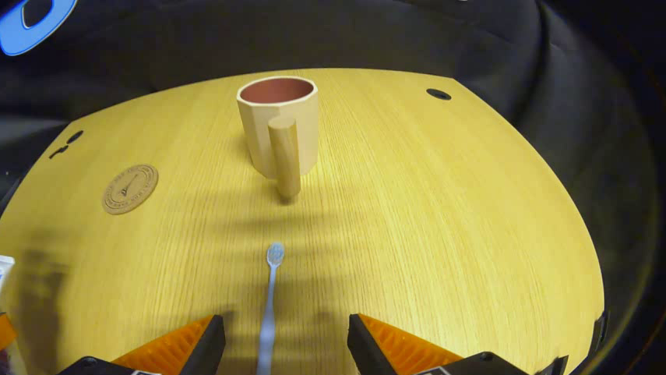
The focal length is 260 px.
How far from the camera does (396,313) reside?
0.17 meters

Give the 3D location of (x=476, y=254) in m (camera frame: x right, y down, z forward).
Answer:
(0.148, 0.069, 0.215)

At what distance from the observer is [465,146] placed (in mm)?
339

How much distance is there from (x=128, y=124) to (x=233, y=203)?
1.200ft

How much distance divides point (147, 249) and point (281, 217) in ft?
0.47

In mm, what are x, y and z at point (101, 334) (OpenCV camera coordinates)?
(-206, 153, 115)

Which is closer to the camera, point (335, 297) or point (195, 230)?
point (335, 297)

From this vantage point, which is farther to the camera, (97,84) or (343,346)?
(97,84)

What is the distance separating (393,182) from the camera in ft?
0.90

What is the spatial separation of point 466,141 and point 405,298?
0.945 feet

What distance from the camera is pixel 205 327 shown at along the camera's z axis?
0.11m

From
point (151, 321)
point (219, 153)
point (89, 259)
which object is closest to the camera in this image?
point (151, 321)

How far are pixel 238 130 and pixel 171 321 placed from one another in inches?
11.35

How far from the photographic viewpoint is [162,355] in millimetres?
68

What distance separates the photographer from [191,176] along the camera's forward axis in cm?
26.5

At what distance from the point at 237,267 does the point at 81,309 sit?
19.2 cm

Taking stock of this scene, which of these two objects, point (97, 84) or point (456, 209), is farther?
point (97, 84)

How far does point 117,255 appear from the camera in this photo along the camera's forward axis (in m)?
0.18

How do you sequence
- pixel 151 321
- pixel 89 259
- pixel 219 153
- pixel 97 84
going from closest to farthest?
pixel 151 321 < pixel 89 259 < pixel 219 153 < pixel 97 84

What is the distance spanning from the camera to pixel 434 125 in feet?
1.21

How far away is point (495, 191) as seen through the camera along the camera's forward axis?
28.0 cm

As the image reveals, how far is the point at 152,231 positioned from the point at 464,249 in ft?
1.05

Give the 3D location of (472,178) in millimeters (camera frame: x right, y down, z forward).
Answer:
(182, -17, 290)
